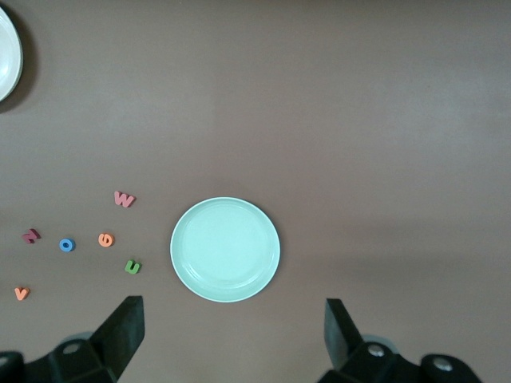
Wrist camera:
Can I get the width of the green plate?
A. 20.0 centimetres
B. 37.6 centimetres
A. 20.0 centimetres
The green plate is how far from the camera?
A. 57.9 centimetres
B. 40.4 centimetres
A. 57.9 centimetres
